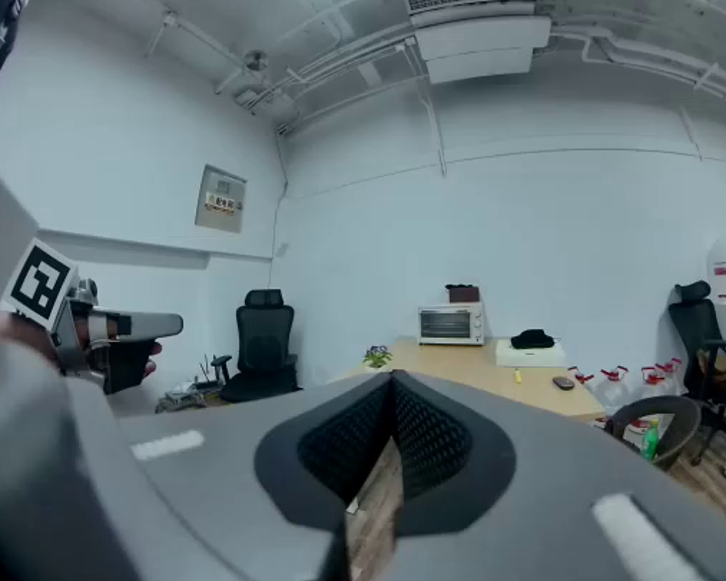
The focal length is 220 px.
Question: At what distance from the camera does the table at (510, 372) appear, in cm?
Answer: Maybe 77.5 cm.

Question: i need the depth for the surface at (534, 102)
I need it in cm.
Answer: 103.9 cm.

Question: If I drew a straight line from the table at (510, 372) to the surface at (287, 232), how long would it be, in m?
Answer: Looks like 2.293 m.

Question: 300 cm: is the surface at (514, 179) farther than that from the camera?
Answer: nope

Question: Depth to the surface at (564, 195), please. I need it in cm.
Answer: The camera is 104.3 cm from the surface at (564, 195).

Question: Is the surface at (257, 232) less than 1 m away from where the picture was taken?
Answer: nope

